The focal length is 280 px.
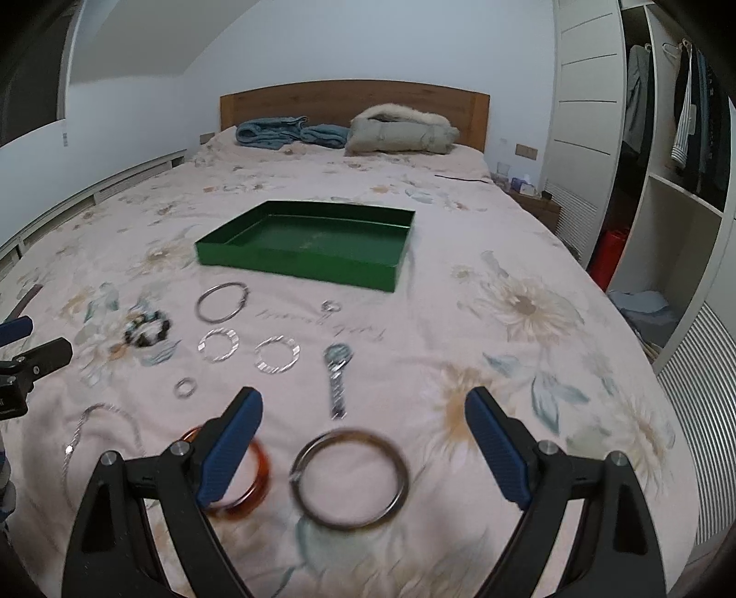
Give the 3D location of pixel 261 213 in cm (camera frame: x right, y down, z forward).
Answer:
(-20.5, -19.1, 51.3)

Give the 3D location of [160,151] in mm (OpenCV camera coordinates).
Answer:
(-1568, -1216, 1487)

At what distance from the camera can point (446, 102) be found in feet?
4.381

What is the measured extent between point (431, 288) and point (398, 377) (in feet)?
0.466

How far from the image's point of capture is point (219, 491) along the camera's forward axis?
0.064 m

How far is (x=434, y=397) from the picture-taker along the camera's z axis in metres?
0.208

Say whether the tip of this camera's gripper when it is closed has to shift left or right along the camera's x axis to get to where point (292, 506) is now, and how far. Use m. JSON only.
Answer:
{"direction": "left", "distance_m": 0.046}

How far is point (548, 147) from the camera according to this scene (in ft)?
4.499

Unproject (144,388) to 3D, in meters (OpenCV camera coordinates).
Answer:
(-0.198, 0.071, 0.190)

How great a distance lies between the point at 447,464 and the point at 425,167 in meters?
1.217

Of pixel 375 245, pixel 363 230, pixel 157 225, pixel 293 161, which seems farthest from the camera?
pixel 293 161

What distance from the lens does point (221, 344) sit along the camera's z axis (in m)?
0.245

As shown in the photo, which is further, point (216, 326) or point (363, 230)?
point (363, 230)

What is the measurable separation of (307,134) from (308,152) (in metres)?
0.133

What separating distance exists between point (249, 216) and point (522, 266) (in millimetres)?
483

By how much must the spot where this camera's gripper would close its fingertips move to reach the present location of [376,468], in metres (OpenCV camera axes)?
(0.007, 0.067, 0.035)

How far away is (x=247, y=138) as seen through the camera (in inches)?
51.66

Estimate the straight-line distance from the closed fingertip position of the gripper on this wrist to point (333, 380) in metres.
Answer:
0.097

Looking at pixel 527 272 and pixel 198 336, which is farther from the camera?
pixel 527 272

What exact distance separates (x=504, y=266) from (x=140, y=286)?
54.0 cm

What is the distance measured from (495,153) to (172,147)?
241.5 centimetres

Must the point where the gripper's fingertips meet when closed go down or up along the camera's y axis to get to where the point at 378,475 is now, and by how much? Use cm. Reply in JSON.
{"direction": "down", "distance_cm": 7.0}

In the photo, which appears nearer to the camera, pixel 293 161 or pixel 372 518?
pixel 372 518

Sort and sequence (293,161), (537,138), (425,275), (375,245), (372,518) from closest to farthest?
(372,518) → (425,275) → (375,245) → (293,161) → (537,138)

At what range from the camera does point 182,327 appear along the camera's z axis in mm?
258

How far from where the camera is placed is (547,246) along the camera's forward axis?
0.480 meters

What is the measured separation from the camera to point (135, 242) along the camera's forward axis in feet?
1.439
